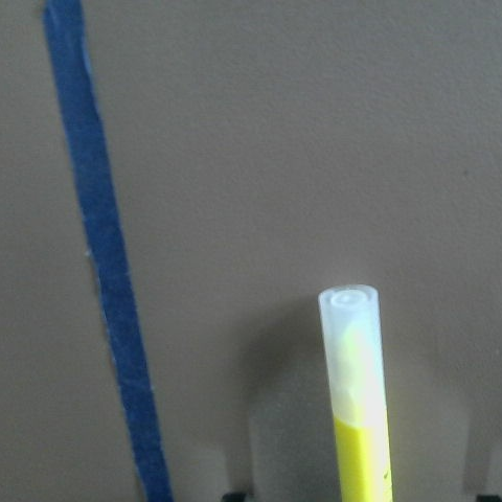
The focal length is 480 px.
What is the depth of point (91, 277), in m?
0.135
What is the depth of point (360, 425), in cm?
13.4
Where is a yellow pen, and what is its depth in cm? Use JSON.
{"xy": [349, 307], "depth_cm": 12.9}
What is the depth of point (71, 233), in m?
0.131
